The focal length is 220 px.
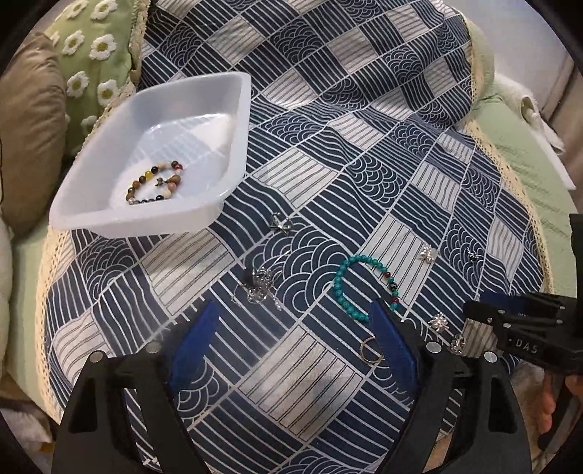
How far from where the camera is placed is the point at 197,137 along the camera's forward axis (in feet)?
0.907

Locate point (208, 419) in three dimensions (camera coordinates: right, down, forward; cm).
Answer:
(-6.4, 13.7, 12.5)

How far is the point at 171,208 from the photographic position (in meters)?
0.130

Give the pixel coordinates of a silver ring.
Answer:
(370, 350)

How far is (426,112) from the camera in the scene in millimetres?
349

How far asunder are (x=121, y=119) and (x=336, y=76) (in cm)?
36.4

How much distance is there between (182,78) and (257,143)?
0.726 ft

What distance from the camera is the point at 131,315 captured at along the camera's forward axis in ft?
0.505

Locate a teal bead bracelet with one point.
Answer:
[344, 288]

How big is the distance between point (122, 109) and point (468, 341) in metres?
0.538

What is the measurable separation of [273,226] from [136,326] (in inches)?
6.14

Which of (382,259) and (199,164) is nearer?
(382,259)

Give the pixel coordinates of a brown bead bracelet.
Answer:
(155, 182)

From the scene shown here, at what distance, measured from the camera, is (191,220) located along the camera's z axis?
178mm

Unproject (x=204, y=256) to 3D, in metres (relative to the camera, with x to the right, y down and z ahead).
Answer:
(-0.076, 0.012, 0.188)

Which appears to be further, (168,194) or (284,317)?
(168,194)

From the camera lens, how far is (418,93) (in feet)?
1.083

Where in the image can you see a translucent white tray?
[233, 109]

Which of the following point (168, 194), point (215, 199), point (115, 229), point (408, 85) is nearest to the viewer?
point (215, 199)

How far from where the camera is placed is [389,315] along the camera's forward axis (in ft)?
0.302

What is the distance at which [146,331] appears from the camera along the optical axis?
0.150 m
